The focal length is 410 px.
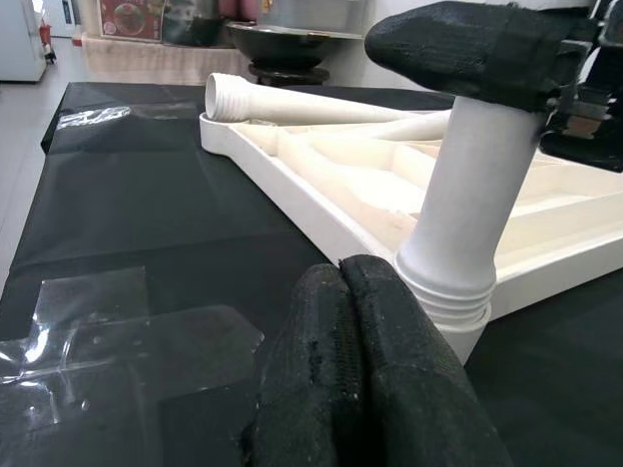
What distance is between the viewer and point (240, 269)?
253 mm

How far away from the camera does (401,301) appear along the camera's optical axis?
73 mm

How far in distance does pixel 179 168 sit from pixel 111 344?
0.694 ft

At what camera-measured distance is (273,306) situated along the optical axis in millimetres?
227

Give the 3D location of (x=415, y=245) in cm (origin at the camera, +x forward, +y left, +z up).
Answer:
(17.3, -4.4, -0.5)

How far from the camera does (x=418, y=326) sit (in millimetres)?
67

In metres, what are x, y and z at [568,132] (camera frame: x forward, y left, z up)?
(0.134, -0.085, 0.034)

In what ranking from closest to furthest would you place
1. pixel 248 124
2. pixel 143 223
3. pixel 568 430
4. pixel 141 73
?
1. pixel 568 430
2. pixel 143 223
3. pixel 248 124
4. pixel 141 73

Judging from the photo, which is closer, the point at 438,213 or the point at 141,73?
the point at 438,213

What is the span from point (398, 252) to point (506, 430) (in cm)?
9.0

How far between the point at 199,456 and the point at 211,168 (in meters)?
0.27

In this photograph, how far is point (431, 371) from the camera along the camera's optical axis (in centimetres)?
6.0

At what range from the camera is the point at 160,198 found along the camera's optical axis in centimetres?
31.9

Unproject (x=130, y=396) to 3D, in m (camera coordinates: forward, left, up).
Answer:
(0.169, 0.075, -0.067)

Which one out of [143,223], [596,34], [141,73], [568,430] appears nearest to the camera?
[596,34]

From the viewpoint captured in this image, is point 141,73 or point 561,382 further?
point 141,73

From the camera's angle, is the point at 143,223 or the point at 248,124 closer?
the point at 143,223

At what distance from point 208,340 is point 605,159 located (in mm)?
180

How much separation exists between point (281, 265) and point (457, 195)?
0.13 meters

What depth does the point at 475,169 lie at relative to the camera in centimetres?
14.7

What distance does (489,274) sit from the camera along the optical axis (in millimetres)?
171

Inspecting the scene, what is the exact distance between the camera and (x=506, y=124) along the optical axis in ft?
0.44

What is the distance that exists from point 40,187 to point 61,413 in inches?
8.65
